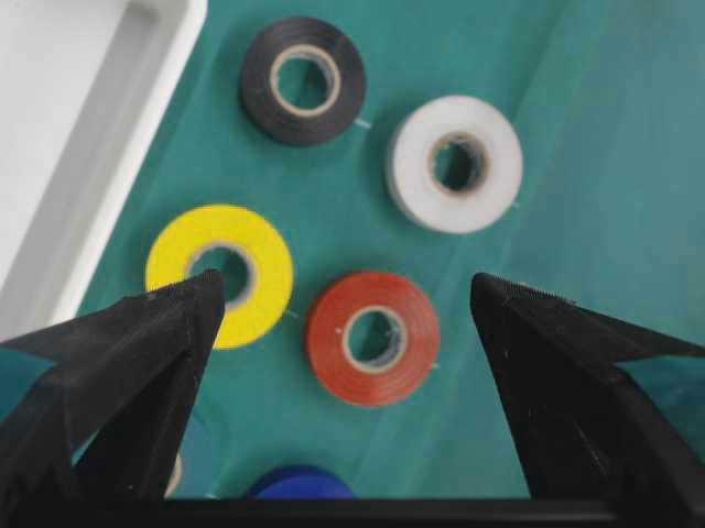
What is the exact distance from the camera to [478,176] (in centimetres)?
40.2

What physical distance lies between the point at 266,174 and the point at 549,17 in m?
0.199

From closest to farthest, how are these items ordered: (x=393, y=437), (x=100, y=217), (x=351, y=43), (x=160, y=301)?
(x=160, y=301), (x=100, y=217), (x=351, y=43), (x=393, y=437)

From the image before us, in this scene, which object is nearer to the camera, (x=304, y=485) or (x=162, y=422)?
(x=162, y=422)

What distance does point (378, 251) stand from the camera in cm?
40.3

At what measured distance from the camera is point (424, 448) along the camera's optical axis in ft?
1.368

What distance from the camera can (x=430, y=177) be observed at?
38.8cm

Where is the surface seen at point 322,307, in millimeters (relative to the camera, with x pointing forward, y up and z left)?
(378, -26, 10)

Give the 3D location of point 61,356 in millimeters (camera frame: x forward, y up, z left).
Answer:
(89, -12, 36)

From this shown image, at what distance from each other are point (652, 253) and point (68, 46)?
1.216 feet

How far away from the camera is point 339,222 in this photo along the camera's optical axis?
1.304ft

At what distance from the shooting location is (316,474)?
0.388 meters

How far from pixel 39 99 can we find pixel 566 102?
30.3 cm

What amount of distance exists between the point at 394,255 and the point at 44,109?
8.06 inches

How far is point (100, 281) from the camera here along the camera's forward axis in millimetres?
369

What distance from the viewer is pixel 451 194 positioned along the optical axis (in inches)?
15.41

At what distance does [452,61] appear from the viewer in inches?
16.14

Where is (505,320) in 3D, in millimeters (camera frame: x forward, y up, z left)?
(132, -12, -31)

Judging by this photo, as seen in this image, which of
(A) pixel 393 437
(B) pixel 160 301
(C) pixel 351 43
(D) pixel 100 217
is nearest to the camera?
(B) pixel 160 301

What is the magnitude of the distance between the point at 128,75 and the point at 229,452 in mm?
213

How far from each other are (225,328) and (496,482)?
0.197 m

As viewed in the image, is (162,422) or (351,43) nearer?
(162,422)
